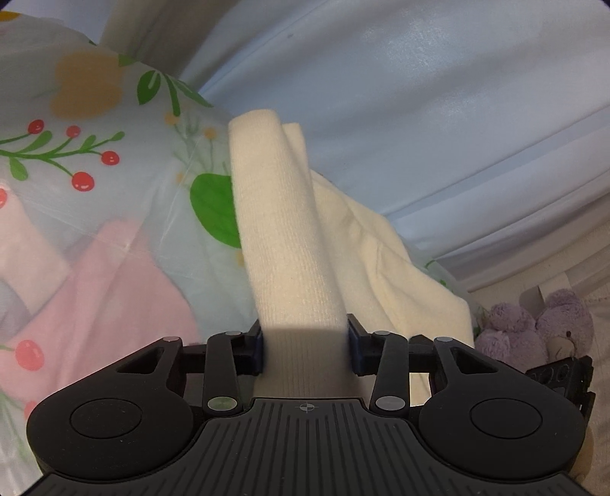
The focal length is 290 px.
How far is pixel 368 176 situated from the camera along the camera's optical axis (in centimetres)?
37.8

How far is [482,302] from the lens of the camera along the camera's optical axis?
0.624m

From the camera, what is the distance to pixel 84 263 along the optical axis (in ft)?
0.320

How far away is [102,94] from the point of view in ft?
0.408

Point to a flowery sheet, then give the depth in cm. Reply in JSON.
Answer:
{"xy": [95, 126], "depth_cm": 11.7}

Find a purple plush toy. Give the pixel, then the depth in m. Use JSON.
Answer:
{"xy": [534, 327], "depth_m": 0.445}

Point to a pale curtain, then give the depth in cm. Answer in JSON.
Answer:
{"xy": [438, 95], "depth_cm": 25.6}

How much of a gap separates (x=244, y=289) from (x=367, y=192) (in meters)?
0.295

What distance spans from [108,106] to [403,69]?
259 mm

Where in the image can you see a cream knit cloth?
(282, 237)

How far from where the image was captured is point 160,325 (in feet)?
0.378

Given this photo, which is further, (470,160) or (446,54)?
(470,160)

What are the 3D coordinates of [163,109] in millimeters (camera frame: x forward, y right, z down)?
(158, -96, -96)

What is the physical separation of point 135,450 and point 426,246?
0.528 meters

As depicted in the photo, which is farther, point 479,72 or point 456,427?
point 479,72

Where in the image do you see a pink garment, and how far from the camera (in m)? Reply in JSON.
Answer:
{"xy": [102, 289], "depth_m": 0.101}

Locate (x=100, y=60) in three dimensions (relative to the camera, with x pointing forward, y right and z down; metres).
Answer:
(0.127, -0.144, -0.134)

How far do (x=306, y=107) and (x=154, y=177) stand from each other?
0.193 meters

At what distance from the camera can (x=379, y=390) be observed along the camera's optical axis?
2.62 inches

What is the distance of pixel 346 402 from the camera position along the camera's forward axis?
63 mm

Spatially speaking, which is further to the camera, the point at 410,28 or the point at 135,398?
the point at 410,28

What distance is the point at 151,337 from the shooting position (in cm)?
11.0
